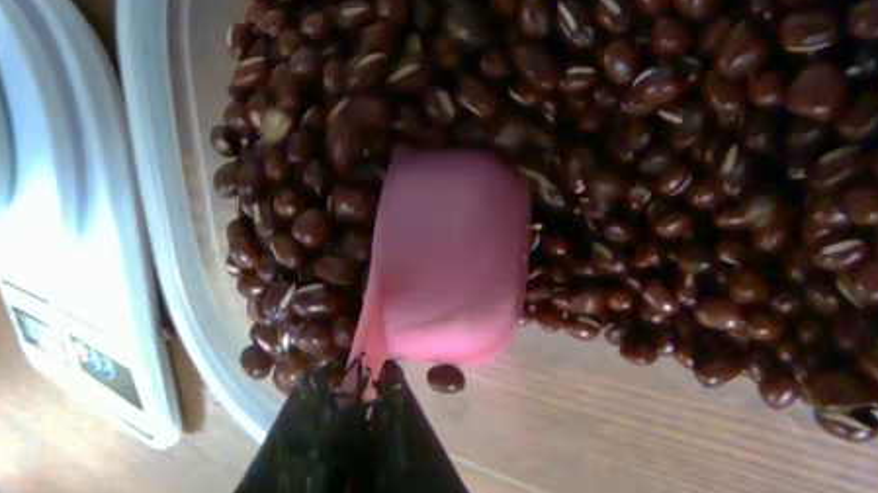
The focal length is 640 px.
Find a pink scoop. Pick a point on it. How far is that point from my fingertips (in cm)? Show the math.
Where the fingertips would meet: at (362, 404), depth: about 9.5 cm
Pink scoop: at (440, 308), depth: about 10.0 cm
Forward = object depth - fingertip depth = 10.0 - 9.5 = 0.5 cm
Right of the fingertips: about 1.2 cm
Down from the fingertips: about -1.3 cm
Distance = sqrt(forward^2 + right^2 + down^2) = sqrt(0.5^2 + 1.2^2 + (-1.3)^2) = 1.8 cm
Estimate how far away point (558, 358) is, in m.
0.163
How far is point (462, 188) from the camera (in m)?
0.103
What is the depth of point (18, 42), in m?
0.249
